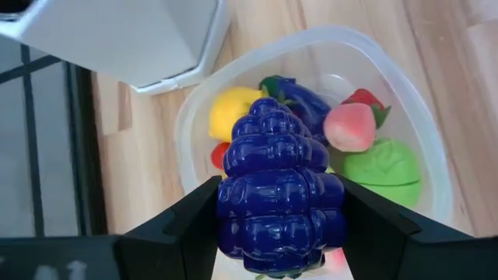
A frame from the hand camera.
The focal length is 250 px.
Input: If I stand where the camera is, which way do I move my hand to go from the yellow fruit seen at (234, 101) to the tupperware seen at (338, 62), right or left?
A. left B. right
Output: B
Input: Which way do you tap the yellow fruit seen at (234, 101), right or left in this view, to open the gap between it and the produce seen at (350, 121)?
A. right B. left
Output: B
